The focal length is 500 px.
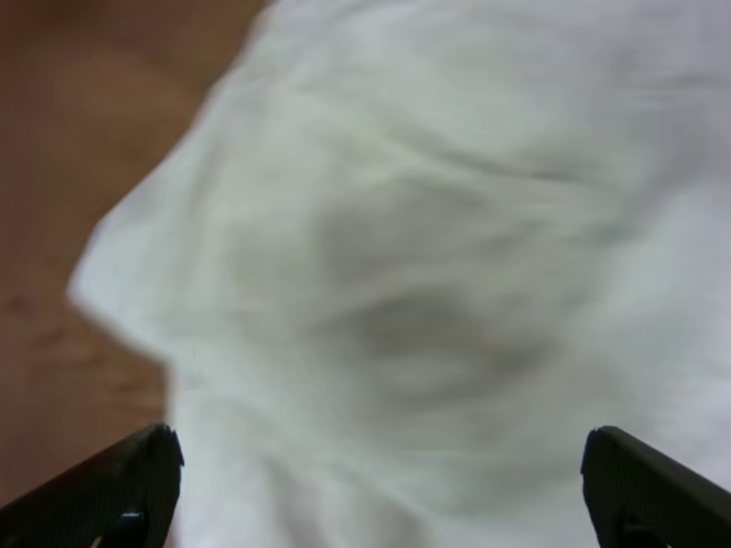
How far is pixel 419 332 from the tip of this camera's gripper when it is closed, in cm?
14.9

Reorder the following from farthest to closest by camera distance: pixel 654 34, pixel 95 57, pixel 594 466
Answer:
pixel 95 57, pixel 654 34, pixel 594 466

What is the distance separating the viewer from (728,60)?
7.73 inches

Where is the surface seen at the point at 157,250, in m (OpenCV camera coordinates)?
(-0.114, -0.013, 0.275)

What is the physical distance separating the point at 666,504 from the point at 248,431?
0.237 meters

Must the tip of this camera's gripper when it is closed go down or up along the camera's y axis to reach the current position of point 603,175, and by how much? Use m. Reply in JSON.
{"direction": "up", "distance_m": 0.078}

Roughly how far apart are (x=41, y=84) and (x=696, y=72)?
13.39 inches

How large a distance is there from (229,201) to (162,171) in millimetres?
44

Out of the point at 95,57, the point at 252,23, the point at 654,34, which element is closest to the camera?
the point at 654,34

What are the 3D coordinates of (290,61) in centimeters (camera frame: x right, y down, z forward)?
(-3.8, -10.7, 24.8)

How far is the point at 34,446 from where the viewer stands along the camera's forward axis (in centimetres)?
31.6

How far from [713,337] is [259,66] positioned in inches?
9.76

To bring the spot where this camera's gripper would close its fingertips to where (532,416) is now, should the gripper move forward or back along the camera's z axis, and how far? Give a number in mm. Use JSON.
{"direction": "forward", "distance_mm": 135}

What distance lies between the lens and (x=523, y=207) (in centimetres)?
22.3

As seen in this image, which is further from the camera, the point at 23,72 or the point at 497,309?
the point at 23,72

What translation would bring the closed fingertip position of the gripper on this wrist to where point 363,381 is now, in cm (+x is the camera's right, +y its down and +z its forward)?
(-0.4, 2.0, 15.7)

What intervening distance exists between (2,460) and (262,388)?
197 mm

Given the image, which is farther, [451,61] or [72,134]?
[72,134]

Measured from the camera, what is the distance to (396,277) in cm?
24.2

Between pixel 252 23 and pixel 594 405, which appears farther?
pixel 252 23

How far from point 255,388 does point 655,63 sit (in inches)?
9.69

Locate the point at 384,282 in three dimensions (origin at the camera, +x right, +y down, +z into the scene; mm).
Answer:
(10, 4, 244)

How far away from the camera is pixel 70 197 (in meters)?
0.292

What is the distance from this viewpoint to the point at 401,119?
0.235 metres

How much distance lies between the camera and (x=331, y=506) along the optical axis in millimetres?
263

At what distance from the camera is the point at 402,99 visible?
0.234m

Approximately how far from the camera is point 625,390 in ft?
0.714
